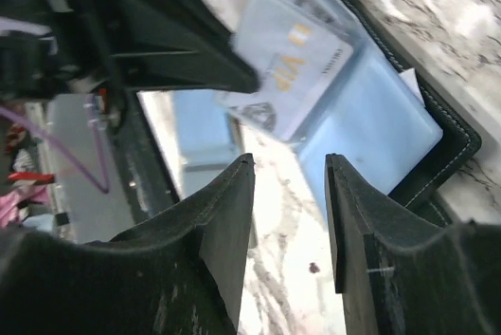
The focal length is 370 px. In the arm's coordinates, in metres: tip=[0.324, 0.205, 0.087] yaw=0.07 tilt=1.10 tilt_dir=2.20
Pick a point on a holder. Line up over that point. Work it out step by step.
Holder: pixel (455, 140)
Where the gripper would land: (375, 150)
Gap right in the image ≈ 0.040 m
Gap up in the image ≈ 0.007 m
Image right, in the arm's axes = (cos(yaw), sin(yaw)) = (cos(0.07), sin(0.07)) = (0.998, 0.070)
Image up, in the arm's axes = (-sin(yaw), cos(yaw)) = (-0.070, 0.998)
Move = gap right * image right + gap up * image up = 0.040 * (0.998, 0.070) + 0.007 * (-0.070, 0.998) = (0.039, 0.010) m
Goal = tip + move = (0.324, 0.205) + (0.039, 0.010) = (0.363, 0.215) m
Distance to move = sqrt(0.039^2 + 0.010^2) = 0.040 m
Lined up before the move (within 0.02 m)? 0.040 >= 0.02, so no
